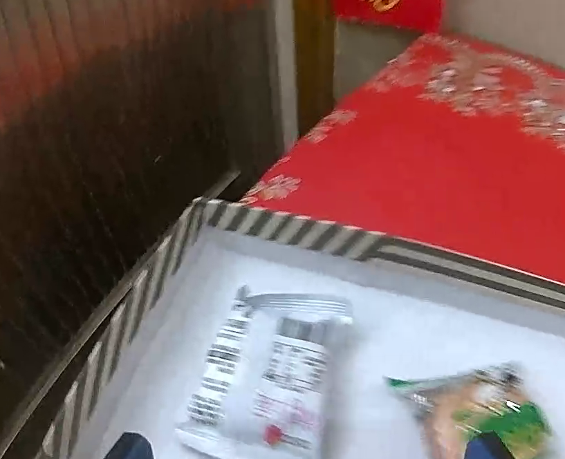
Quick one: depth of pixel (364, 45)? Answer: 64.3cm.
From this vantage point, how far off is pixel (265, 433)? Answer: 15.1cm.
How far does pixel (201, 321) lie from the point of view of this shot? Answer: 19.4cm.
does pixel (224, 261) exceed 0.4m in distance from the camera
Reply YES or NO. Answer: NO.
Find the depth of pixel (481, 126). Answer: 34.1cm.
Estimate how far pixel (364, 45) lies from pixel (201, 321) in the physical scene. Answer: 59.2cm.
